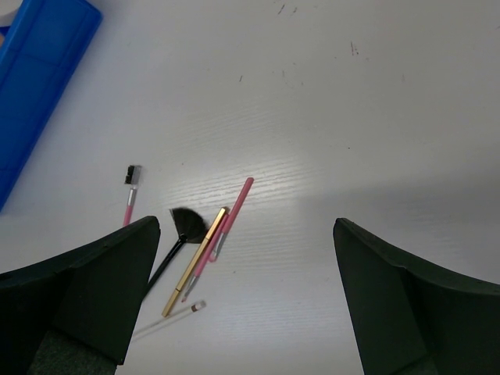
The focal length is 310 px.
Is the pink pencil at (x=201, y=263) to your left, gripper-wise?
yes
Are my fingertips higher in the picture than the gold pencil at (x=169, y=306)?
yes
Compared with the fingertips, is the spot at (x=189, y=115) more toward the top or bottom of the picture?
top
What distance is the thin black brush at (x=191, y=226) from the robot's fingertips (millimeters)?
211 mm
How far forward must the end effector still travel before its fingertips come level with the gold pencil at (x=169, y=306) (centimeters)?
4.0 cm
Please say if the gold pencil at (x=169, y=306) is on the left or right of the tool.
left
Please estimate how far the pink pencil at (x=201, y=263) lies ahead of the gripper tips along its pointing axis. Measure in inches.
2.9 in
